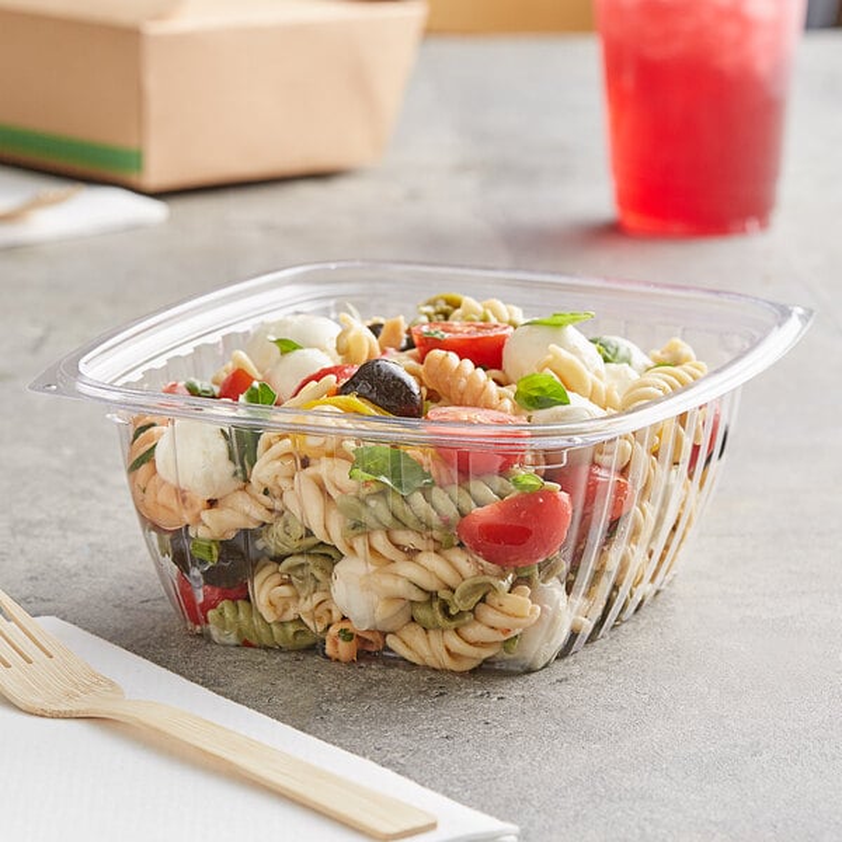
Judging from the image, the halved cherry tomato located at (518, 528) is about 27 mm long.
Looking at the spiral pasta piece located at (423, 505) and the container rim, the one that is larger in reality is the container rim.
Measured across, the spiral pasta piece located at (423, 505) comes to 10 mm.
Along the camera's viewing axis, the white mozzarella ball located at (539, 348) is 677 mm out.
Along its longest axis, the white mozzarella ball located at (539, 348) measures 24 mm.
